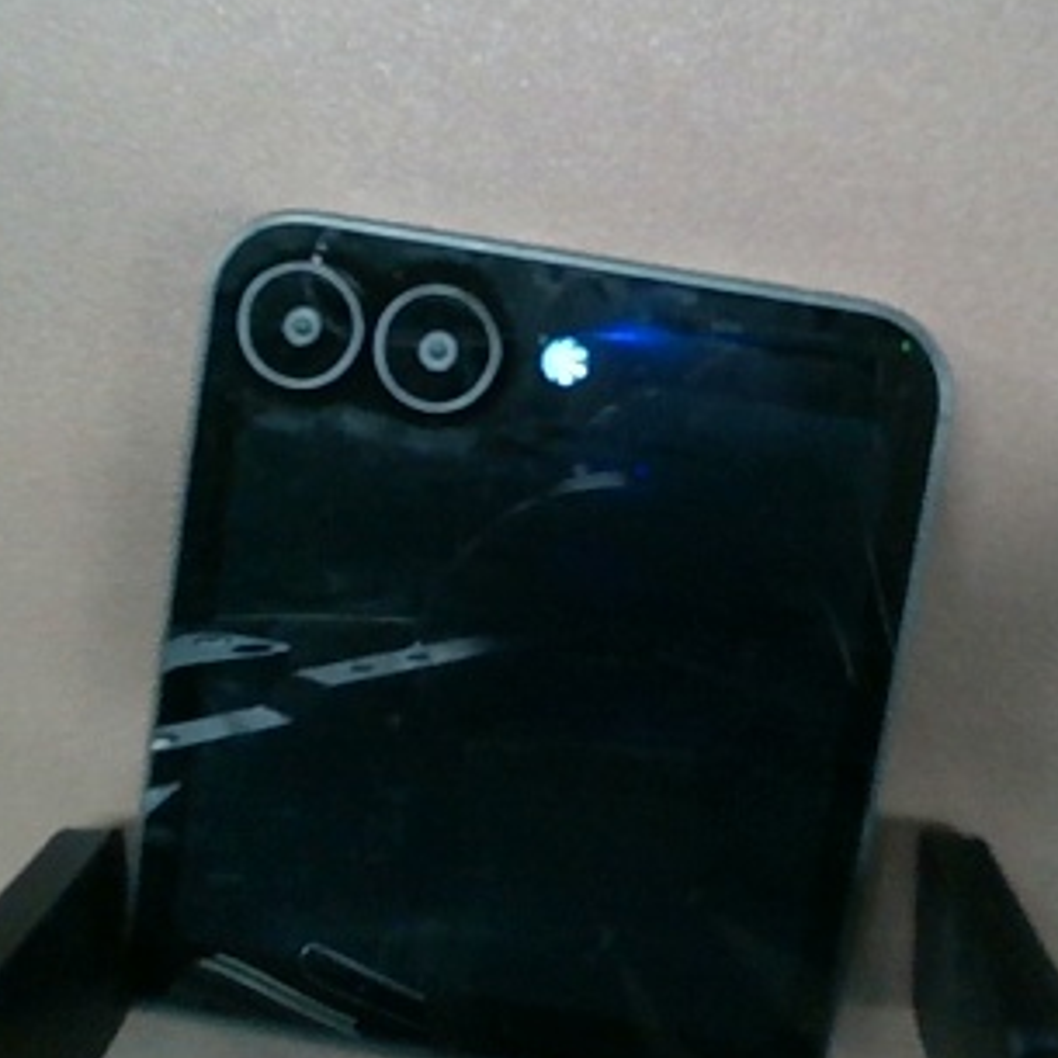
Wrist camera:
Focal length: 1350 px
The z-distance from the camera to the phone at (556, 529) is 13.5 centimeters.
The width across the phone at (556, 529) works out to 7.3 centimeters.
